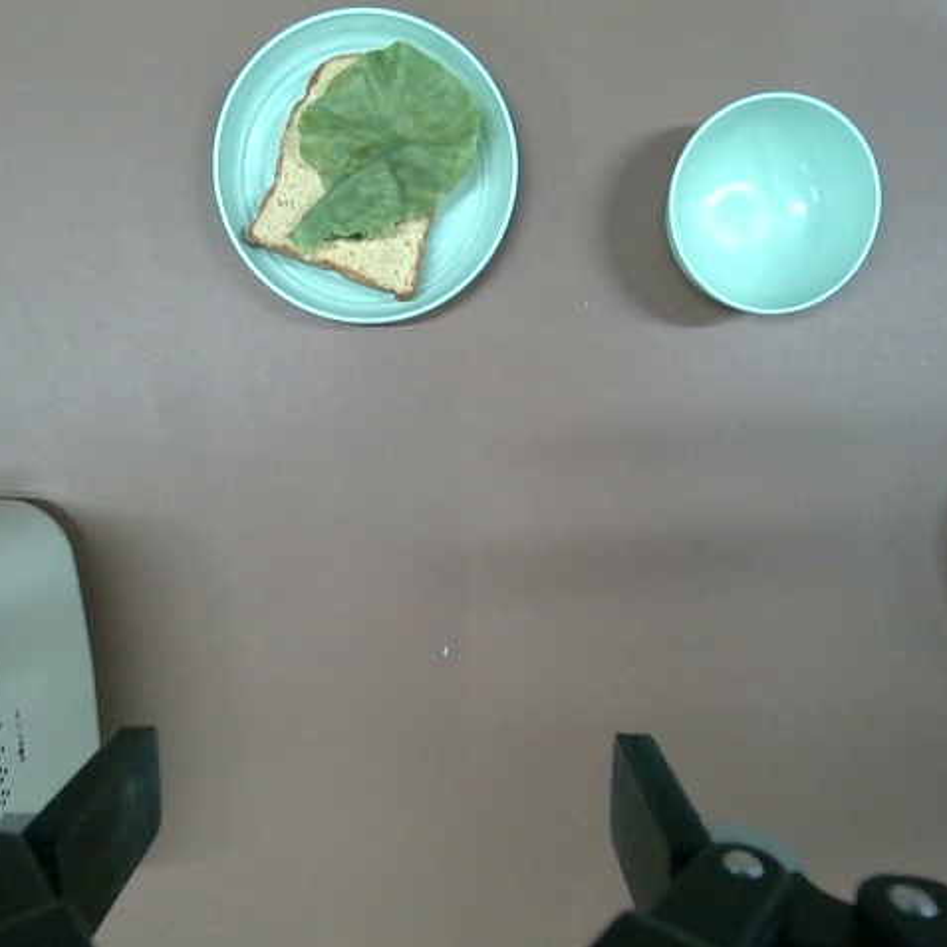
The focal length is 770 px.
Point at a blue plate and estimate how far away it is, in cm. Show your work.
Location: (471, 227)
Edges: (213, 165), (517, 165)
Span in the image = 517 − 213 = 304 px
Actual span ≈ 19.9 cm
Distance = focal length × actual span ÷ span in the image = 770 × 19.9 ÷ 304 = 50.4 cm
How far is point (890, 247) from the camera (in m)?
0.532
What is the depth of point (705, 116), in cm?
52.0
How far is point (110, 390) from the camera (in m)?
0.534
